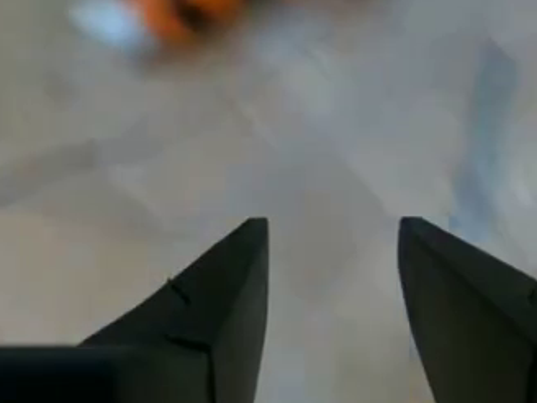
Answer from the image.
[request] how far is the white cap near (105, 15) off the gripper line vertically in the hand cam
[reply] up 2.5 cm
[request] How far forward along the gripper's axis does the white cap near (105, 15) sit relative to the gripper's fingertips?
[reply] approximately 16.2 cm
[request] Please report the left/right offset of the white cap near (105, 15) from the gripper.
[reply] left 9.5 cm
